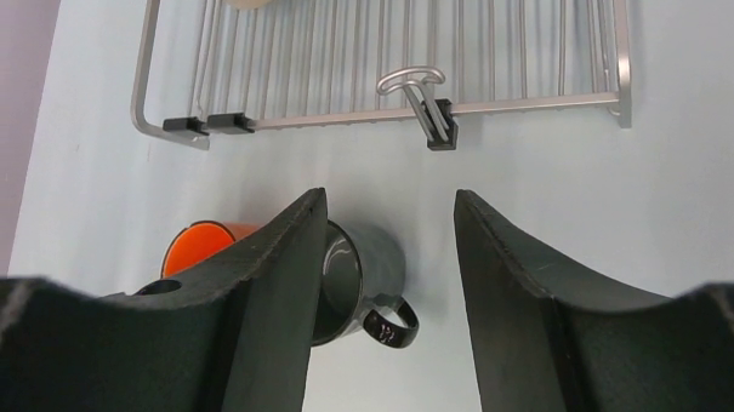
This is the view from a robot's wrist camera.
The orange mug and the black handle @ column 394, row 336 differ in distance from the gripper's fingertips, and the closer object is the black handle.
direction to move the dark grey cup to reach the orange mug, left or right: left
